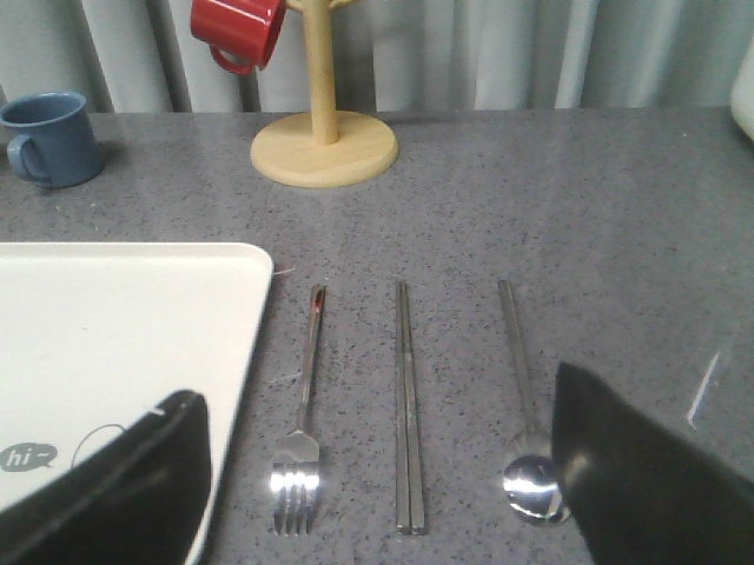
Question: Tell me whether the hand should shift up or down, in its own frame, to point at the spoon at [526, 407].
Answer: down

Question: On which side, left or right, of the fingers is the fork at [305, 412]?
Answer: left

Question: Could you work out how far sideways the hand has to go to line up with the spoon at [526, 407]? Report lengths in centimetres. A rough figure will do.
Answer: right: 9

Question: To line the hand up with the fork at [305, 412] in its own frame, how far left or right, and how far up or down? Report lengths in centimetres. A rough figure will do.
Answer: left: 4, then down: 13

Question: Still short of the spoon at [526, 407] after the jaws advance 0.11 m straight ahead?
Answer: yep

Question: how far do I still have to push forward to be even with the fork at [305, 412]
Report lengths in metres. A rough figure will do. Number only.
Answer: 0.19

